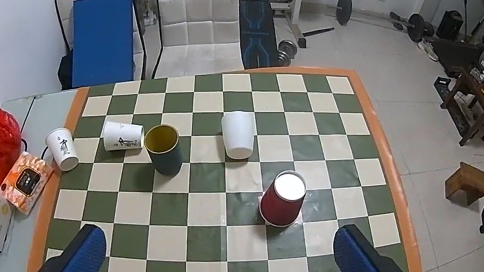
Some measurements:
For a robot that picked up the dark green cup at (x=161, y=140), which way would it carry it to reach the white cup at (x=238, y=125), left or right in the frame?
Right.
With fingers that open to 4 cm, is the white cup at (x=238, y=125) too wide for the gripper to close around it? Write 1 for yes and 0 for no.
1
